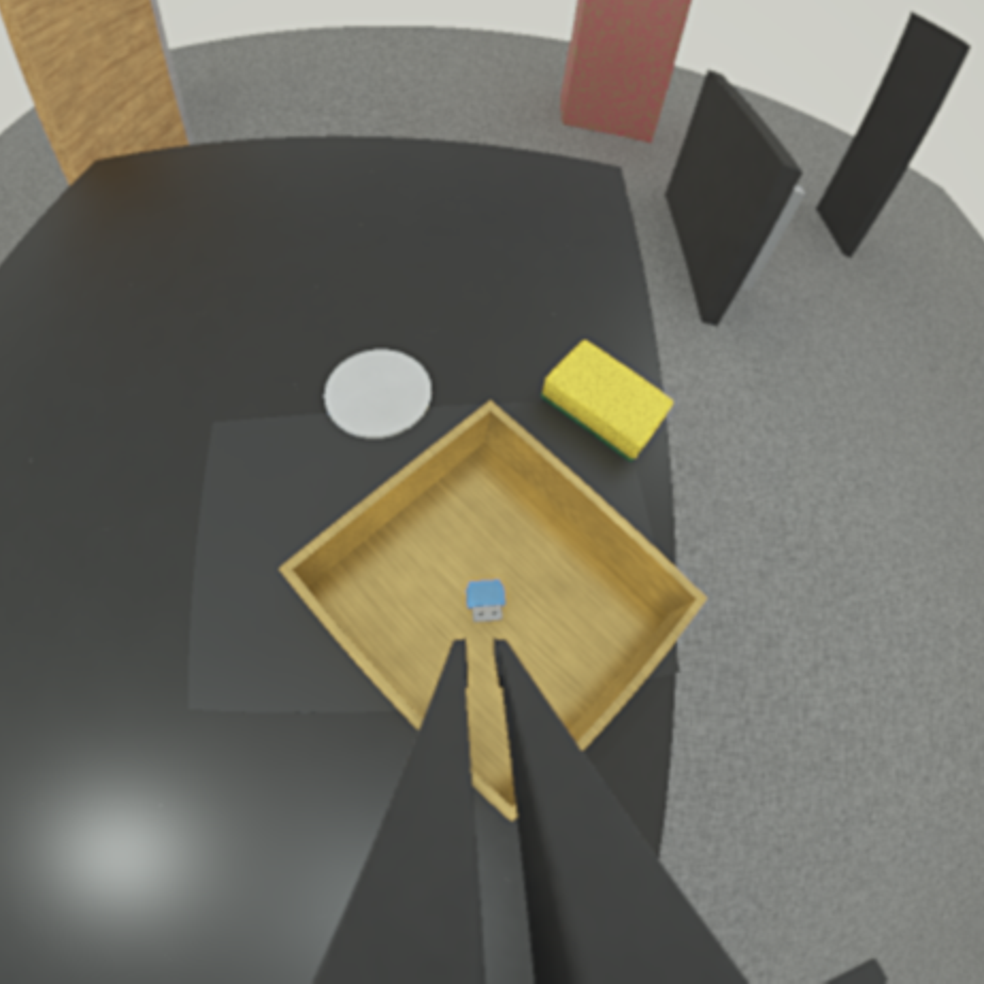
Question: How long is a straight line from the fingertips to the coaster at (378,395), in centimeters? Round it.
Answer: about 37 cm

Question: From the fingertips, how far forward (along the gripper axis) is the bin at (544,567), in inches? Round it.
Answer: about 10 in

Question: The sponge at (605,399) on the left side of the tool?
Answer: no

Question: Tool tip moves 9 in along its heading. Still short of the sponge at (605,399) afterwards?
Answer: yes

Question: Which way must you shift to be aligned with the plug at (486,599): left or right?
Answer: right

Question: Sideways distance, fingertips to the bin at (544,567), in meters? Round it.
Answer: right by 0.07 m

